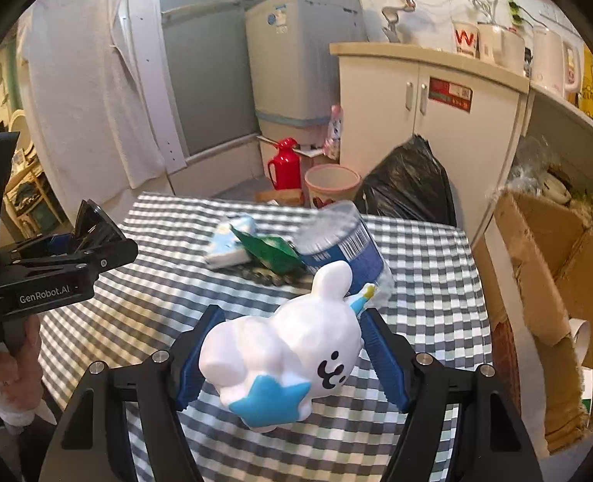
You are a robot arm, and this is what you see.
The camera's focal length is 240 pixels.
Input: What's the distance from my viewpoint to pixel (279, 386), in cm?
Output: approx. 6.5cm
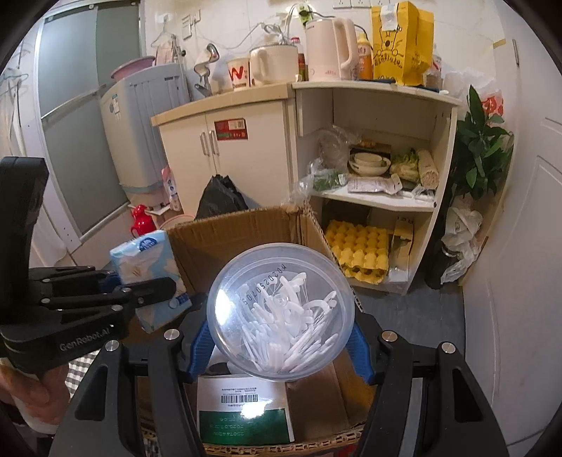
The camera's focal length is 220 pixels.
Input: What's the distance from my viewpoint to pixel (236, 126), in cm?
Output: approx. 67.0cm
